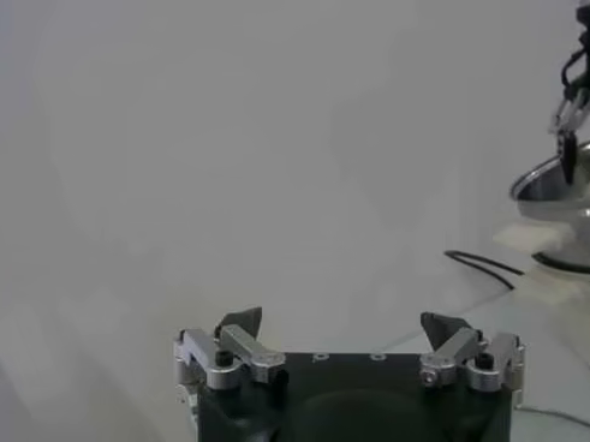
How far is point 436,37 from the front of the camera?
63.7 cm

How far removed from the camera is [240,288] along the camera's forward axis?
66.4 centimetres

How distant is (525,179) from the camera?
19.25 inches

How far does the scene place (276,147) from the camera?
2.123 ft

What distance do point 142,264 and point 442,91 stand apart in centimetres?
57.1

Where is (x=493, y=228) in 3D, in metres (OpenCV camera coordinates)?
(0.349, 0.014, 0.671)

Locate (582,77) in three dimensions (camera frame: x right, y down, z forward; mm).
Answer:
(313, -157, 407)

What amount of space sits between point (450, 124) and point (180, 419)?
0.678 m

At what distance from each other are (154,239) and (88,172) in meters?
0.145

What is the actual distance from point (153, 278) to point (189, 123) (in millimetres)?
257

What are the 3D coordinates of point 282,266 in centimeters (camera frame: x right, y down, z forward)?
(-1.9, 7.5, 66.5)

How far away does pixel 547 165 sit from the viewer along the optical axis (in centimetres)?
50.4

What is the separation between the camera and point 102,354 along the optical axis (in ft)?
2.189

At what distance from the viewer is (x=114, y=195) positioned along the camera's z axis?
0.645 metres

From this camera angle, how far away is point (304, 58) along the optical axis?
25.14 inches

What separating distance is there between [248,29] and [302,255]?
1.227 feet

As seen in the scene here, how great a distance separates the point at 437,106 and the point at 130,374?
2.230 feet

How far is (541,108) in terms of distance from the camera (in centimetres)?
65.2
